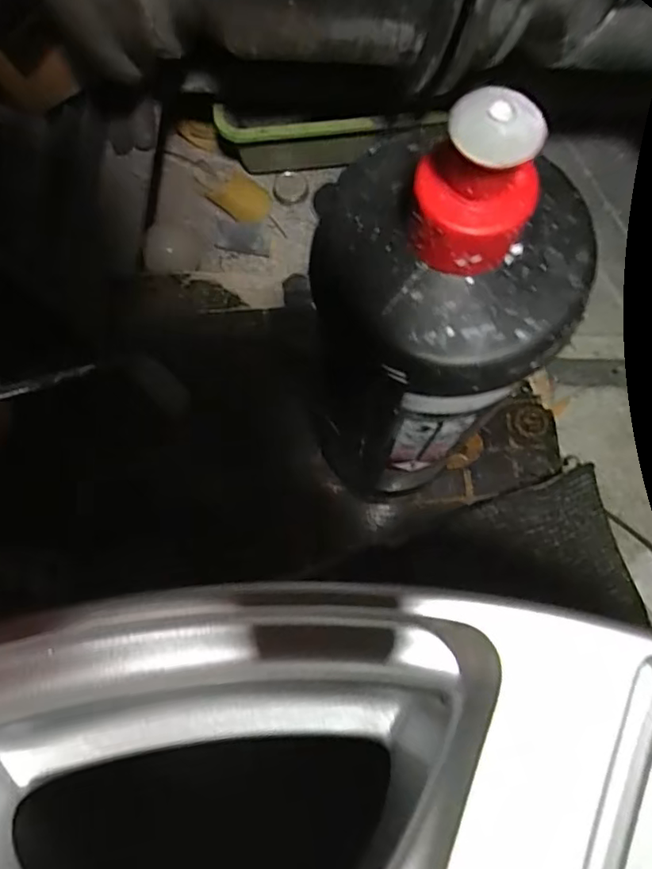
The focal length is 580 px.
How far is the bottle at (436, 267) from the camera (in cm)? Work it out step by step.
Edges: (419, 129), (416, 489)
True span ≈ 12.4 cm
Apparent span = √((419 - 416)² + (489 - 129)²) = 360 px
Depth = focal length × true span / apparent span = 580 × 12.4 / 360 = 20.0 cm
